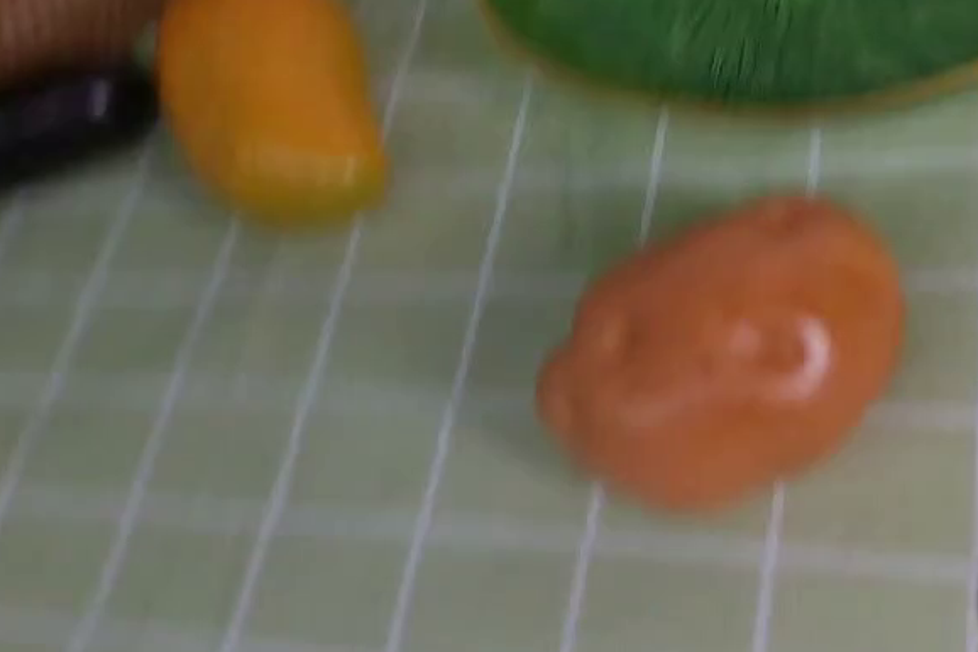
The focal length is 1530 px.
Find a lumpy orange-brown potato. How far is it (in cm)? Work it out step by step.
Location: (719, 366)
Opposite edges: (559, 440), (899, 276)
Apparent size = √((899 - 559)² + (440 - 276)²) = 377 px
Physical size ≈ 8.7 cm
Depth = focal length · physical size / apparent size = 1530 · 8.7 / 377 = 35.3 cm
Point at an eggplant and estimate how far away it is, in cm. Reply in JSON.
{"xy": [66, 117], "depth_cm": 48.3}
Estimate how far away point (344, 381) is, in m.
0.43
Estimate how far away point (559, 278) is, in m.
0.42
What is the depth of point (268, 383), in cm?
43.6
